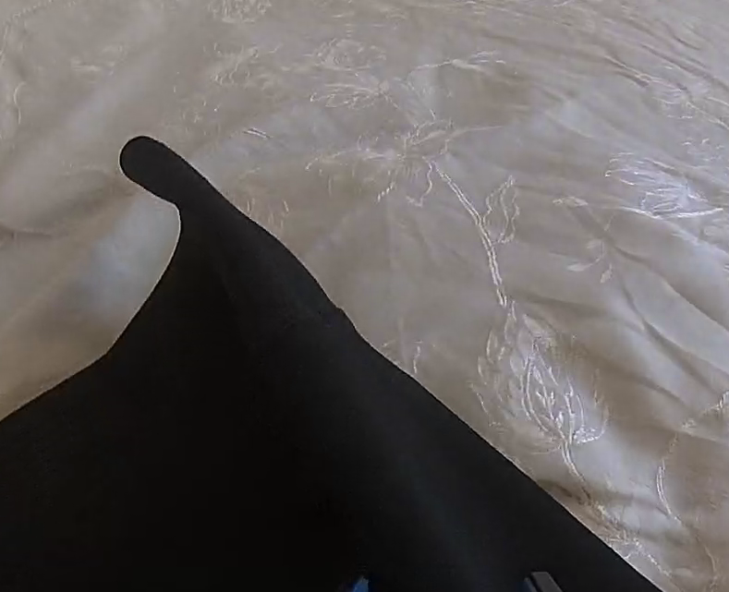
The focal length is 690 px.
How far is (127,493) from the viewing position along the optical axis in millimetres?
185

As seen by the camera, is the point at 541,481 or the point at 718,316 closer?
the point at 541,481

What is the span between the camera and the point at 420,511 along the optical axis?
0.150m

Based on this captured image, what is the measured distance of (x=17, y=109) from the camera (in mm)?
382

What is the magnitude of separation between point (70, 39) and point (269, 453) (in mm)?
378

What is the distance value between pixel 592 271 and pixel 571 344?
1.59 inches

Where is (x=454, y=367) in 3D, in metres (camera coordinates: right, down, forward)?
(0.032, 0.026, 0.245)

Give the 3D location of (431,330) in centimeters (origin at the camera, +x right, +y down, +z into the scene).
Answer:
(2.5, 1.3, 25.8)

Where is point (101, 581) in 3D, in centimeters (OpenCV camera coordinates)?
(-7.5, 7.5, 16.8)

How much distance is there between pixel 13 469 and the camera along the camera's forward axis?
0.193 meters

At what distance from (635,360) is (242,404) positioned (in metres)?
0.146

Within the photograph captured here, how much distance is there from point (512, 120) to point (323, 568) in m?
0.271

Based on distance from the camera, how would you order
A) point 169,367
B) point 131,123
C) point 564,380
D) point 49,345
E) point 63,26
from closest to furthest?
1. point 169,367
2. point 564,380
3. point 49,345
4. point 131,123
5. point 63,26

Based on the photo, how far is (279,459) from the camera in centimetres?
18.2

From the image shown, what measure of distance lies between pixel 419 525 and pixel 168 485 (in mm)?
79

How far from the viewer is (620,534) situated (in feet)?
0.647

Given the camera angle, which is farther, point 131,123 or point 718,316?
point 131,123

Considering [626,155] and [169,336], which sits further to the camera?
[626,155]

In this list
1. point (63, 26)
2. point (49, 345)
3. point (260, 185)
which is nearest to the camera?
point (49, 345)

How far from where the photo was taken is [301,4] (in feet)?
1.611

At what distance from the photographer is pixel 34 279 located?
0.302 metres

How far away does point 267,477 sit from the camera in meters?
0.181

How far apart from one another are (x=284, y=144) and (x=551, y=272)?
0.509ft
